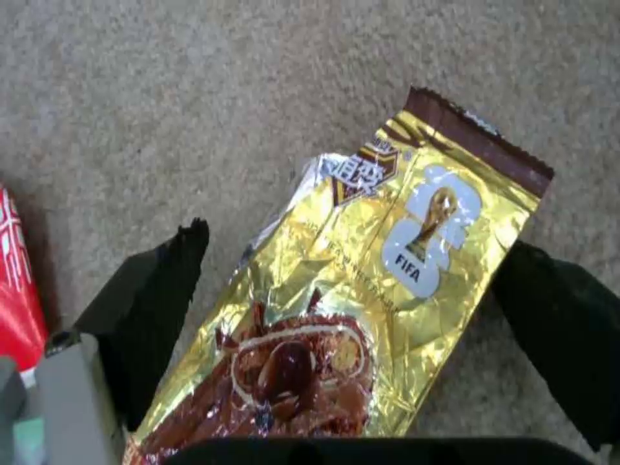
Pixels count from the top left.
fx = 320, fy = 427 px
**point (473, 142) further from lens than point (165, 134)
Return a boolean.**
false

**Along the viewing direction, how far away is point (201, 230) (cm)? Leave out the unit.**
12.3

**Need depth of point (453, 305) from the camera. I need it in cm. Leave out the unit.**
10.6

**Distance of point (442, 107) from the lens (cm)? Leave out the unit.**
12.2

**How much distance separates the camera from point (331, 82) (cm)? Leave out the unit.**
14.1

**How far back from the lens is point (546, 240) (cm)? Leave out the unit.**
12.3

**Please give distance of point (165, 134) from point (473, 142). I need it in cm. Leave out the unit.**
13.3

